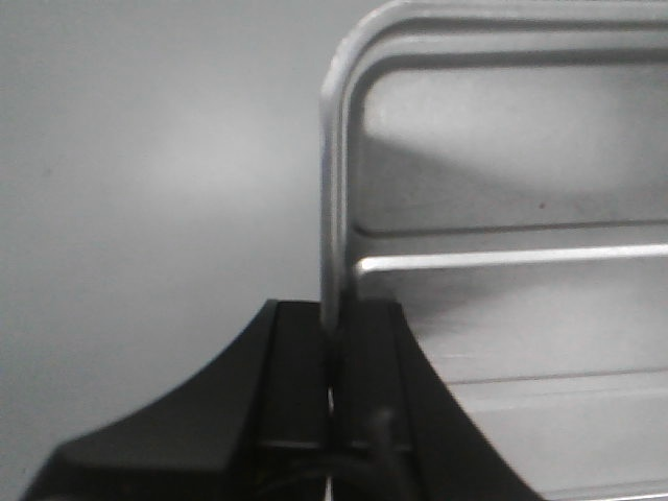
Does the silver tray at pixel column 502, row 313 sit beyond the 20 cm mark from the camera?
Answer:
no
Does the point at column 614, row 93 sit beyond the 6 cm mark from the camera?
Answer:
yes
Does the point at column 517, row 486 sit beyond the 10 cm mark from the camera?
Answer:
no
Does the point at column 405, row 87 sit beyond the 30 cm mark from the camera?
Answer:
no
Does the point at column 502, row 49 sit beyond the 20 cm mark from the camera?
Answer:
no
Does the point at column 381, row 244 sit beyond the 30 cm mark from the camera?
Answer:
no
